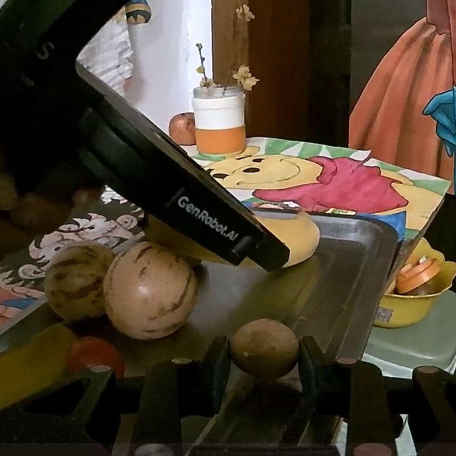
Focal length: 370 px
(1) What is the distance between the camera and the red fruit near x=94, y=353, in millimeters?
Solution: 159 millimeters
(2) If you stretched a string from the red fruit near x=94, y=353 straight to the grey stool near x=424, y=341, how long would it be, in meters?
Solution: 0.547 meters
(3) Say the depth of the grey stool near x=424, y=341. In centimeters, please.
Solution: 57.1 centimeters
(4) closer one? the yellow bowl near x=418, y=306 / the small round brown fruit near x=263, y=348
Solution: The small round brown fruit
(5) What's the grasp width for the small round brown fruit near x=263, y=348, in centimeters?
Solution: 2.5 centimeters
